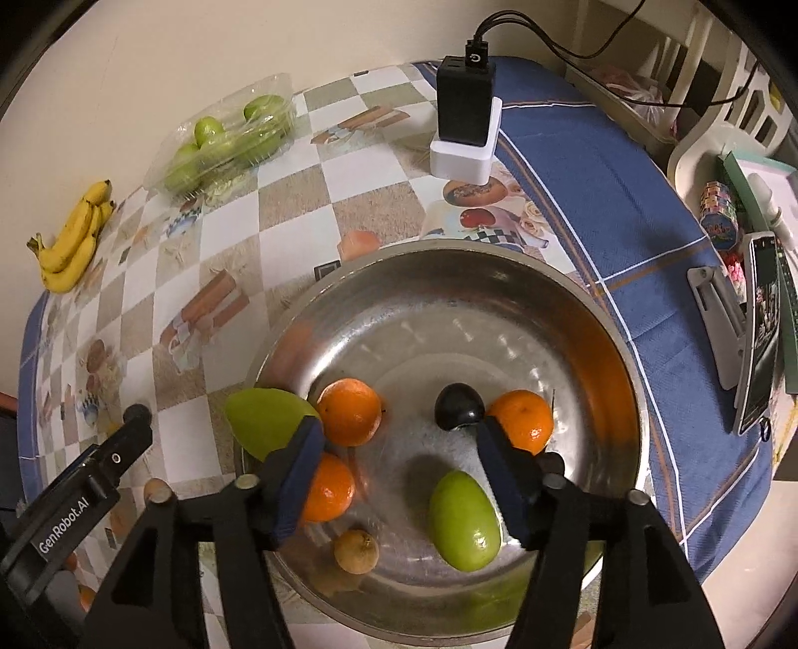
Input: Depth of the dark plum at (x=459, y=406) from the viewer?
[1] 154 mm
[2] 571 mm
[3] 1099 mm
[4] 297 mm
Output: 1
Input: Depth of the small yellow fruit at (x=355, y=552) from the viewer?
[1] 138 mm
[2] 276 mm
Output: 1
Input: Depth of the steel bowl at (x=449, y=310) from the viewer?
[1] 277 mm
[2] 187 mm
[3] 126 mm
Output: 2
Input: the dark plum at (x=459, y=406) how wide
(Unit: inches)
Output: 1.0 in
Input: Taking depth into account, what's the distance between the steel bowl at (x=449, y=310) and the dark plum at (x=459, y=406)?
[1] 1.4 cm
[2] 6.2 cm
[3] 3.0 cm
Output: 2
